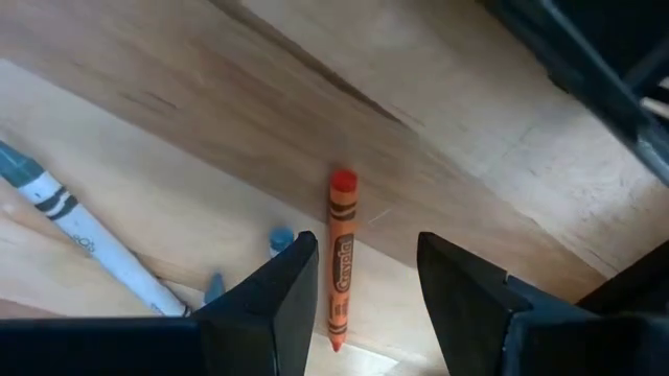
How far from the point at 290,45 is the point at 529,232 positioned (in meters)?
0.115

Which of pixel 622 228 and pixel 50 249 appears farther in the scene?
pixel 622 228

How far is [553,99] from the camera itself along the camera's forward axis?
0.105 metres

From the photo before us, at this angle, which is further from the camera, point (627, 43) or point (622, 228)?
point (622, 228)

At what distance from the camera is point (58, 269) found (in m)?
0.116

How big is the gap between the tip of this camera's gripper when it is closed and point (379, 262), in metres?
0.028

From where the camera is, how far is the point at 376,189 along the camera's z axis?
0.115 m

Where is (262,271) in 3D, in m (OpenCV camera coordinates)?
(-0.018, 0.019, 0.076)

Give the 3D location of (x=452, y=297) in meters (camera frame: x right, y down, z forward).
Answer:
(0.026, 0.026, 0.080)

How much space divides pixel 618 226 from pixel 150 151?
0.179m

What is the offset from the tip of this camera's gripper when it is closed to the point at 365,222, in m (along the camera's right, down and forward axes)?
(-0.002, -0.006, 0.013)

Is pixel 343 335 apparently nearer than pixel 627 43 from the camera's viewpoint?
No

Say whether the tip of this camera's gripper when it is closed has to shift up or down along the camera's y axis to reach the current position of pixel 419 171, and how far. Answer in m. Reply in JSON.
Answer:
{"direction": "up", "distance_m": 0.024}

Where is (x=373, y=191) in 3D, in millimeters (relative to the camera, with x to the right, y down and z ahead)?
(11, 1, 115)

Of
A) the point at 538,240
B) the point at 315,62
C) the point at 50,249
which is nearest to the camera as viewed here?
the point at 315,62

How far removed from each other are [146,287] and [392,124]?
10.1 cm

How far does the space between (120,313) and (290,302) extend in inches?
4.04

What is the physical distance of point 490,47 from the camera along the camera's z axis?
94mm

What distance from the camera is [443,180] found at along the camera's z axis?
0.116 m

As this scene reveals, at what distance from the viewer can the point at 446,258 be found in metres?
0.084

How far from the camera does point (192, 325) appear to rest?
1.36 inches

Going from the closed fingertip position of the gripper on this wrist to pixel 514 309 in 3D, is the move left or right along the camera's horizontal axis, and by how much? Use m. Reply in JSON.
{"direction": "right", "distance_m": 0.020}

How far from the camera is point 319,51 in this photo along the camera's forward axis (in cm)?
8.9

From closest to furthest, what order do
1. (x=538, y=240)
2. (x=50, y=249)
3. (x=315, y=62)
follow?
(x=315, y=62), (x=50, y=249), (x=538, y=240)

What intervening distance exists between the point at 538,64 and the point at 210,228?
0.377 ft

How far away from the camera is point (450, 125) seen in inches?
4.15
